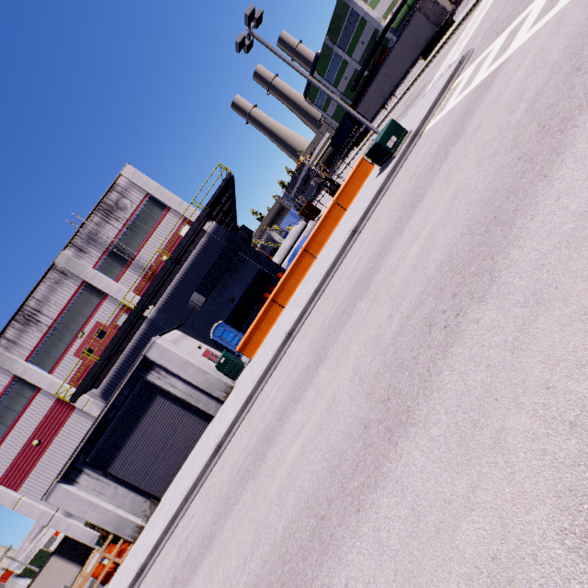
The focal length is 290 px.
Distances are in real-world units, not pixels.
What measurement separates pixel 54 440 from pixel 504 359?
93.7 ft

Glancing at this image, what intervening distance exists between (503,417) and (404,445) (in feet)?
3.94

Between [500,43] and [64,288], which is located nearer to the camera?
[500,43]

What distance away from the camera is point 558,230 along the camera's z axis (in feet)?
10.9

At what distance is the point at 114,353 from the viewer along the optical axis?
821 inches

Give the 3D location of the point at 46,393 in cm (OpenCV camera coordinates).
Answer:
(-1790, 721, 2125)

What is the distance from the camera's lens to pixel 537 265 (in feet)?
10.7

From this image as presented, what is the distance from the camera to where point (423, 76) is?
82.9 ft

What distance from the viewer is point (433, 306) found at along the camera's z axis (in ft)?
15.0

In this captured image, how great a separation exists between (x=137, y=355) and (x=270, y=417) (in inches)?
708

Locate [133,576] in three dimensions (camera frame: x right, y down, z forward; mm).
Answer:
(-5777, 10180, 10594)

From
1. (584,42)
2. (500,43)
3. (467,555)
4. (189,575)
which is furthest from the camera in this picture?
(500,43)

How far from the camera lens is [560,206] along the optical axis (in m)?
3.48

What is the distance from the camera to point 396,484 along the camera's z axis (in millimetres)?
3238

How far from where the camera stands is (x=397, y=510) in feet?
9.98

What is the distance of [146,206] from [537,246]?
24.7m

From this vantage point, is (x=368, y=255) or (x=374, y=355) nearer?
(x=374, y=355)

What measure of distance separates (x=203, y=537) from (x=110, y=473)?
1058cm

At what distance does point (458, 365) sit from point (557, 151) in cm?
339

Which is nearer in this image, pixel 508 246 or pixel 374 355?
pixel 508 246

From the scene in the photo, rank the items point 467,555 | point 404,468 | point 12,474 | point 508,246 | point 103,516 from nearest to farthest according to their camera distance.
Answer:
point 467,555
point 404,468
point 508,246
point 103,516
point 12,474

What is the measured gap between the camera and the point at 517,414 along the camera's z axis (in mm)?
2547

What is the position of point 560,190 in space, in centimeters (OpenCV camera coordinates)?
(329, -127, 362)
